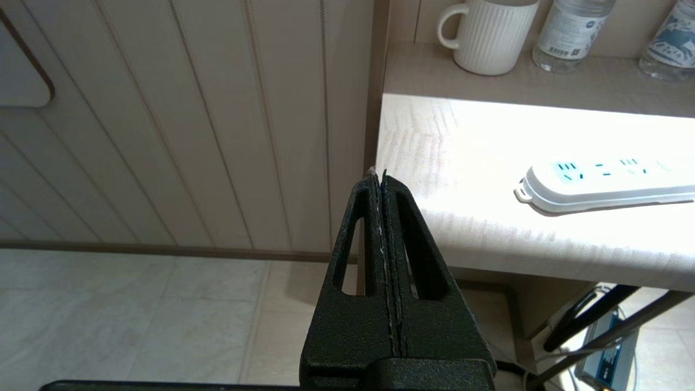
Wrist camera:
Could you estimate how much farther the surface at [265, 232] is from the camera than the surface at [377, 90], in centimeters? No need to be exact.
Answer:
57
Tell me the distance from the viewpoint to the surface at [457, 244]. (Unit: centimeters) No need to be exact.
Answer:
34
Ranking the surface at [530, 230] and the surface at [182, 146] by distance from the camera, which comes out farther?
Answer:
surface at [182, 146]
